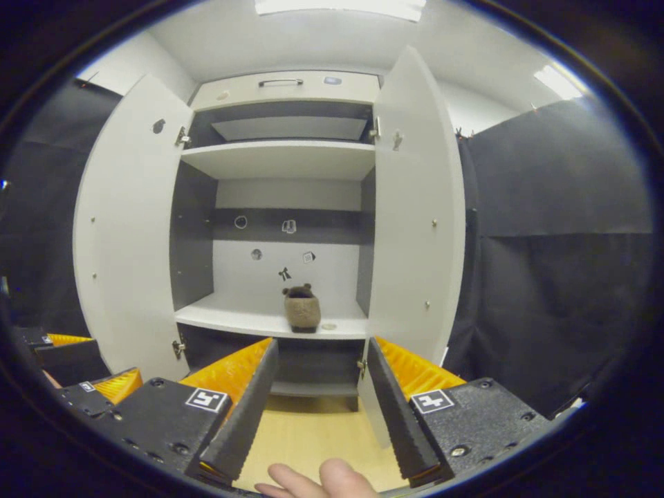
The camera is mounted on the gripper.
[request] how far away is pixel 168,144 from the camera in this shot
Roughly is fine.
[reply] 13 inches.
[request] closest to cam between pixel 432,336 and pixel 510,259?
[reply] Pixel 432,336.
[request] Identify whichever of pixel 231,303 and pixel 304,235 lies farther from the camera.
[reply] Pixel 304,235.
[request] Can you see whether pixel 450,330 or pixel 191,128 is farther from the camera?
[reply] Pixel 191,128.
